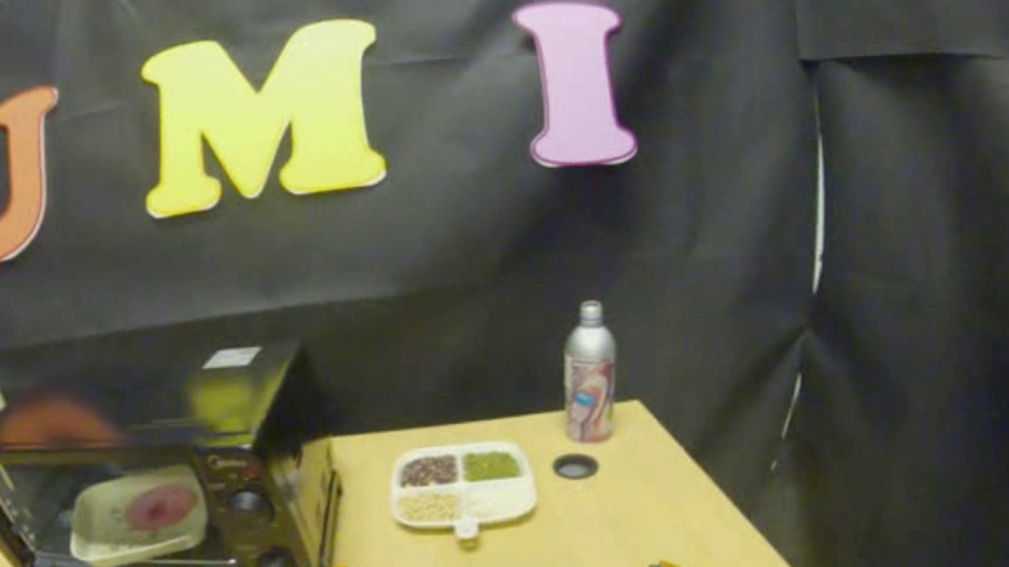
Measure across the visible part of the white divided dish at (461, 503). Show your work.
True size ≈ 15.6 cm
Edge pixels: (392, 498), (533, 484)
Size in the image = sqrt((533 - 392)^2 + (498 - 484)^2) = 142 px
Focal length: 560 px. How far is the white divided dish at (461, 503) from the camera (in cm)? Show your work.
Distance from the camera = focal length * true size / size in the image = 560 * 15.6 / 142 = 61.5 cm
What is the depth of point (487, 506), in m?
0.564
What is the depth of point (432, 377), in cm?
78.5
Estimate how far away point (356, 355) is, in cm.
75.6
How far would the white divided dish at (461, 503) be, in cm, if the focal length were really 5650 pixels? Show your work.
Distance from the camera = focal length * true size / size in the image = 5650 * 15.6 / 142 = 620.7 cm
